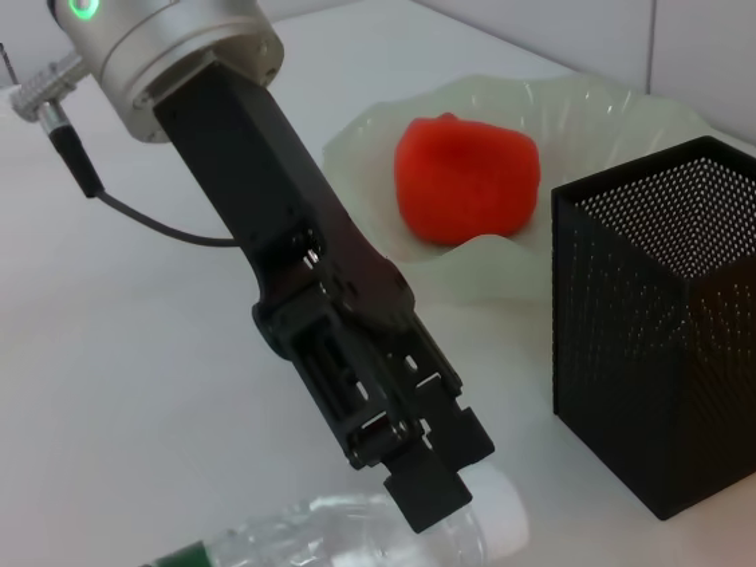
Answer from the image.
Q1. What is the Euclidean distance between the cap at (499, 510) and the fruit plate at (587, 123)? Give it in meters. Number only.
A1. 0.323

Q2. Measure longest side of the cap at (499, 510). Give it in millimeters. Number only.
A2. 31

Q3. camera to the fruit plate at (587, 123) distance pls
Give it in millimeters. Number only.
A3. 516

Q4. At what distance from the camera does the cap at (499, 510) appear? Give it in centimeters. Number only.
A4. 26.3

